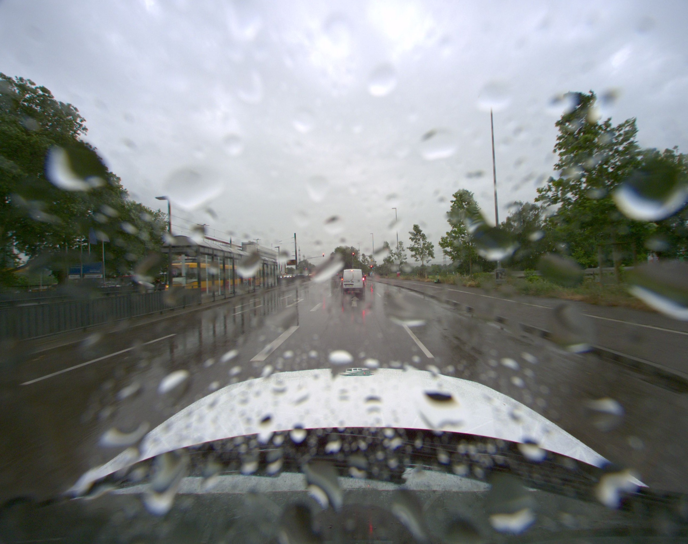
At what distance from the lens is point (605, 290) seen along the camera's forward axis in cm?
893

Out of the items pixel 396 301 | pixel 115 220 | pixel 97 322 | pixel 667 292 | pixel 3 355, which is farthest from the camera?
pixel 396 301

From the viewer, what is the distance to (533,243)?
53.1 metres

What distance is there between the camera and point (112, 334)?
6623mm

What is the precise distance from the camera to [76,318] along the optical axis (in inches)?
249

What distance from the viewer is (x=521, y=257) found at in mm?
52055

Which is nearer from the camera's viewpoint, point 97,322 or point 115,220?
point 97,322

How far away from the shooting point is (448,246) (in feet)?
74.0

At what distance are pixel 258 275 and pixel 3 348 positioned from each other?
16.5 meters

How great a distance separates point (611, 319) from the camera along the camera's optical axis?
6310mm

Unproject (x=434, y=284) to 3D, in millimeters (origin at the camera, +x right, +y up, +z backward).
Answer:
(7710, -1268, -23243)

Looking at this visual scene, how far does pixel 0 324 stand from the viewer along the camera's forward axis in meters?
4.89

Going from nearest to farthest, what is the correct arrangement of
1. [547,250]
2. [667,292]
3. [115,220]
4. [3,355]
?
[3,355] → [667,292] → [115,220] → [547,250]

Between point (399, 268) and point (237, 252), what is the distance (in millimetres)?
35545

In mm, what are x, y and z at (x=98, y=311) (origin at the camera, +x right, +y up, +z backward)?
(-6811, -1108, -6991)

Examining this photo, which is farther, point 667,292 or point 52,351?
point 667,292

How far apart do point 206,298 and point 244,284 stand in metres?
3.19

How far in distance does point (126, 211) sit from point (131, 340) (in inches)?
1236

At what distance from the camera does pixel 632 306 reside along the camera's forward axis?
762 centimetres

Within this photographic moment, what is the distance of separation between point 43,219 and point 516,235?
6573 cm

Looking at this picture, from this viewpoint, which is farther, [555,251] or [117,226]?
[555,251]

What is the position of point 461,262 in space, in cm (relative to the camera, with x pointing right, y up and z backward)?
(3124, 210, -7101)

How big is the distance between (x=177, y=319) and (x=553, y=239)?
6421 cm
